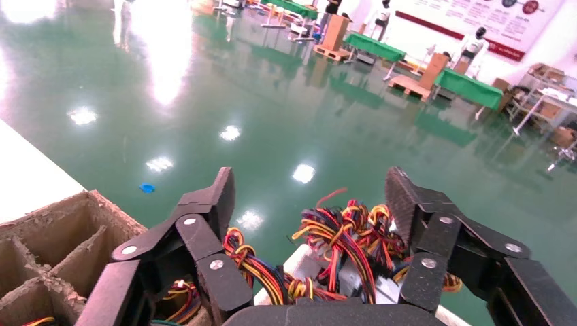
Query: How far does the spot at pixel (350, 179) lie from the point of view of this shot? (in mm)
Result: 2428 millimetres.
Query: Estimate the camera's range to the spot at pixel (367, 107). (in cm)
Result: 404.4 centimetres.
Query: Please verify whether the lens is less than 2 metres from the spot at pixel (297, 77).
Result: No.
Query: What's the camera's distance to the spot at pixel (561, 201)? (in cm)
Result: 322.1 centimetres.
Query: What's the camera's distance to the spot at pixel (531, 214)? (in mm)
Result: 2764 millimetres.
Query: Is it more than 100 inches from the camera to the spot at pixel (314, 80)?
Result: Yes.
